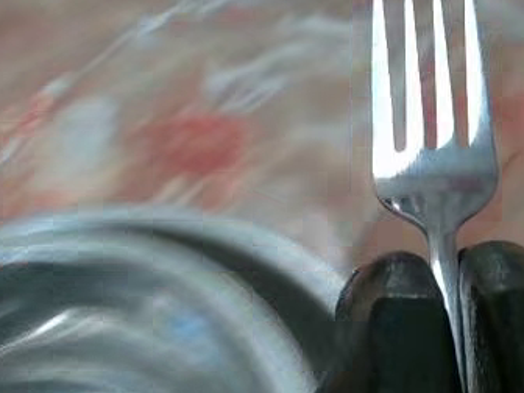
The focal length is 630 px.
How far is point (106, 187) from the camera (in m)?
0.237
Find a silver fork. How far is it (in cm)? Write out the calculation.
Position in the image: (440, 184)
Edges: (377, 192), (497, 176)
Apparent size = sqrt((497 - 377)^2 + (192 - 176)^2) = 121 px
True size: about 2.2 cm
Depth = focal length * true size / apparent size = 630 * 2.2 / 121 = 11.5 cm
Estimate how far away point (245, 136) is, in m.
0.249
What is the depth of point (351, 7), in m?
0.299
